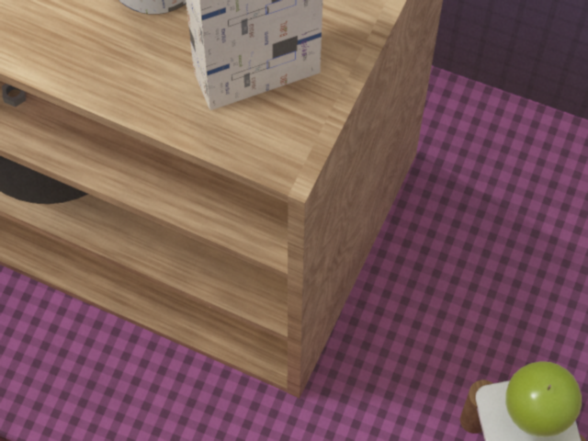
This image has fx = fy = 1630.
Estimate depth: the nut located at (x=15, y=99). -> 141 cm
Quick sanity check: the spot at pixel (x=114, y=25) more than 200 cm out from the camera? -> no
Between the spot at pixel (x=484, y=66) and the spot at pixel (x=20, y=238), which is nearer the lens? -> the spot at pixel (x=20, y=238)
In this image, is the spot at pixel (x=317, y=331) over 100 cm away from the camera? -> yes
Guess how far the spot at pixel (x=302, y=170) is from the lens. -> 121 cm
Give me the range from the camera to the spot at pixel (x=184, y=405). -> 166 cm
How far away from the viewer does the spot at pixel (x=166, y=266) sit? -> 153 cm
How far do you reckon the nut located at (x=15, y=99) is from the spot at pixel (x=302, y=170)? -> 32 cm
